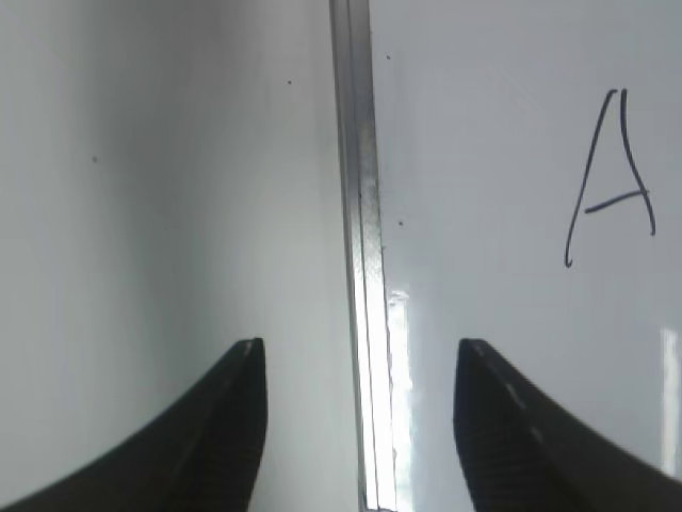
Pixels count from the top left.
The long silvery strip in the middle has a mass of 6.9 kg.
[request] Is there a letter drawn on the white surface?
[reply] Yes, there is.
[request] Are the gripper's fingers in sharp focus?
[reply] No, the dark gripper fingers at the bottom look blurry.
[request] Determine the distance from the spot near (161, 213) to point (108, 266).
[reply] 3.8 cm.
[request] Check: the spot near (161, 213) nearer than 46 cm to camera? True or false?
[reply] True.
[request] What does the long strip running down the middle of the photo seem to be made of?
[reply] It seems to be made of shiny, silvery metal.
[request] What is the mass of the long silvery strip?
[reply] The long silvery strip has a mass of 6.9 kg.
